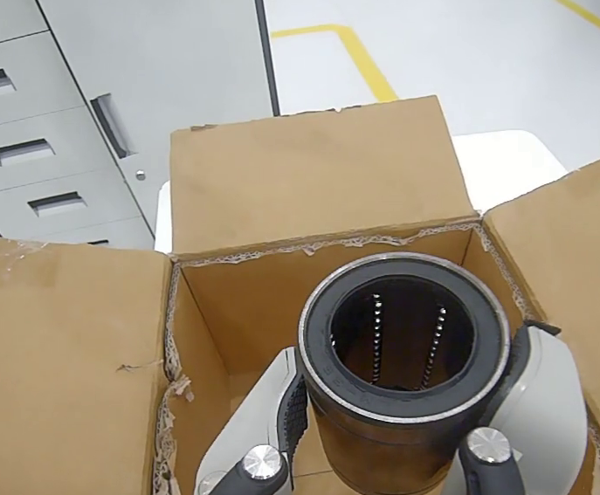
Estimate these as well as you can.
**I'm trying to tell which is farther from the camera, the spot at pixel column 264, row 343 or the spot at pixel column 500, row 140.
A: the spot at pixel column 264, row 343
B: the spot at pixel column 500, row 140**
B

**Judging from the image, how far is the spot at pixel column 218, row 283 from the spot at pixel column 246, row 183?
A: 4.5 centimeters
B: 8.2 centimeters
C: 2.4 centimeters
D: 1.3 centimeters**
B

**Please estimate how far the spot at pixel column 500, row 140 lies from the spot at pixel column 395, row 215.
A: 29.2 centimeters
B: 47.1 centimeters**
B

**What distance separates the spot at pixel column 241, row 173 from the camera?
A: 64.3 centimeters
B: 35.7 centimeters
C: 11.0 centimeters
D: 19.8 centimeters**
B

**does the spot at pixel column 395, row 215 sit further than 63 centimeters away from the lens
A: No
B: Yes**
A

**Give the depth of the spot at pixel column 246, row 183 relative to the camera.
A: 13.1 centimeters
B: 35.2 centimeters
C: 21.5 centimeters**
B

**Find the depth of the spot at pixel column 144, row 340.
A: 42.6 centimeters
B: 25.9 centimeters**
B

